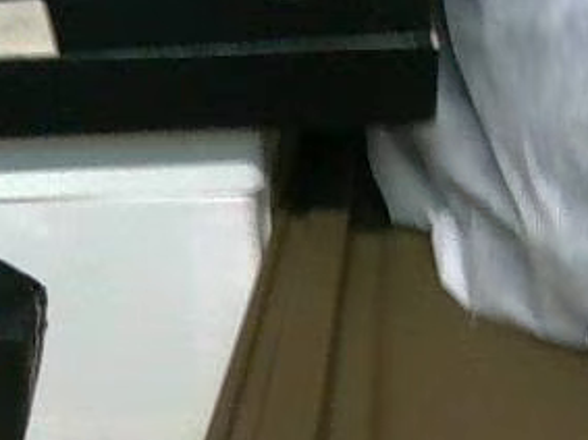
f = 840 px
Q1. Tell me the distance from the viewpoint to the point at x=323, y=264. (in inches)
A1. It's about 13.0 in away.

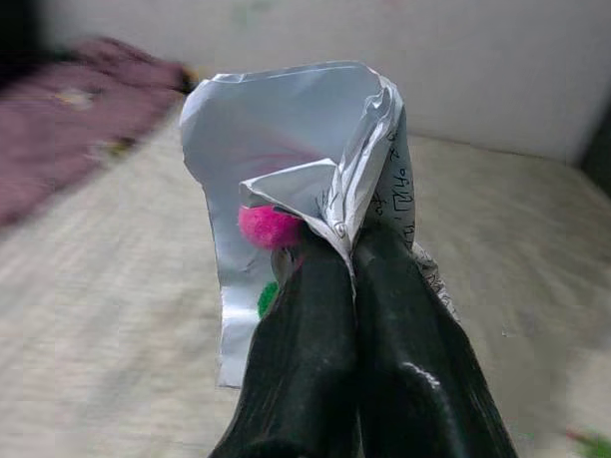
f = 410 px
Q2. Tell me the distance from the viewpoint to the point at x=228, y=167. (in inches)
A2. It's about 4.3 in away.

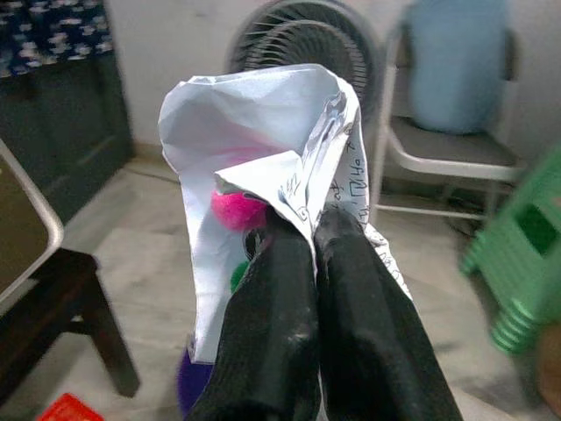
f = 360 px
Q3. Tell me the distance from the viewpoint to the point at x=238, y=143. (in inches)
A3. It's about 4.2 in away.

